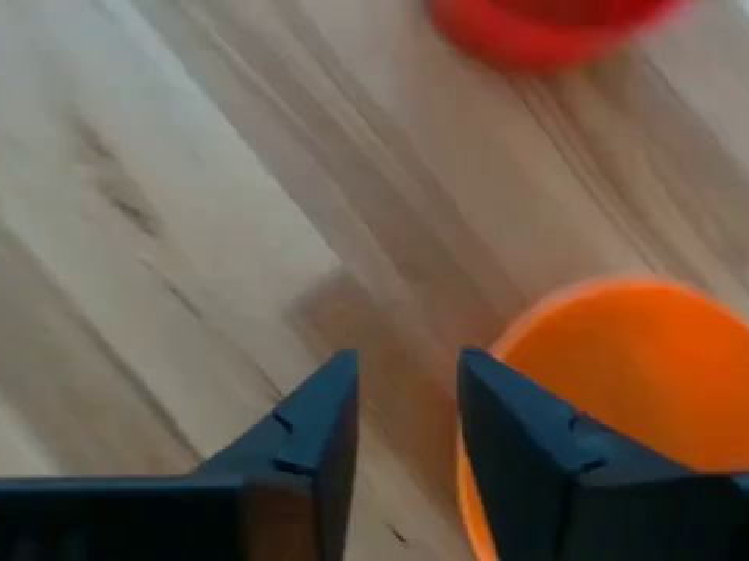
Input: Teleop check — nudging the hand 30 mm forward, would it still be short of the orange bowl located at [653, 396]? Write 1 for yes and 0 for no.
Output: 1
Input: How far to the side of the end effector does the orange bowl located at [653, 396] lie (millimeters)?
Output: right by 100 mm
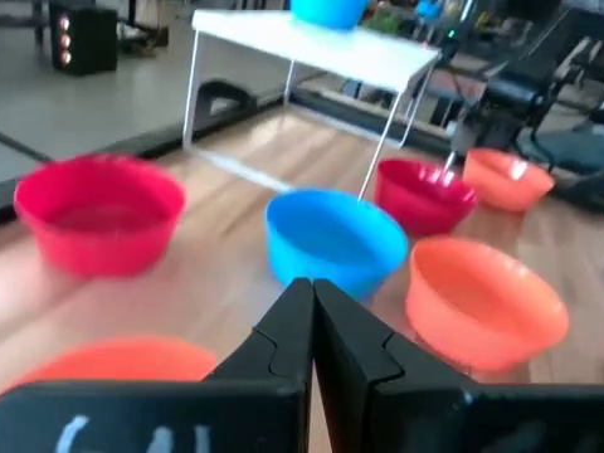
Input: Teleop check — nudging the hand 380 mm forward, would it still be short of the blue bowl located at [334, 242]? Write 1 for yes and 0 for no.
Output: 0
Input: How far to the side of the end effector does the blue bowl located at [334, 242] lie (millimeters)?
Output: right by 40 mm
